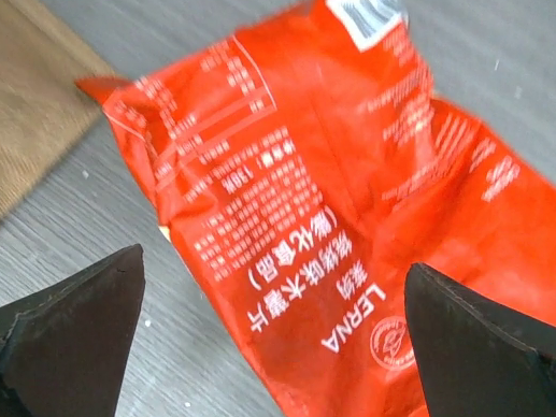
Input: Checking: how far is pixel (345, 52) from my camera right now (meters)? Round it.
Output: About 0.23 meters
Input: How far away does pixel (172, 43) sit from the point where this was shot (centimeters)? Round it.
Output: About 29 centimeters
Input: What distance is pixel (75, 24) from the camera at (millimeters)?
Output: About 294 millimeters
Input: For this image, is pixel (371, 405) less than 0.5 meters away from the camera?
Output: Yes
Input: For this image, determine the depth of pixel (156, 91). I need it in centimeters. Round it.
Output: About 22 centimeters
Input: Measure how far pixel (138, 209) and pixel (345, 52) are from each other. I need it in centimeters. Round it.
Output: About 15 centimeters
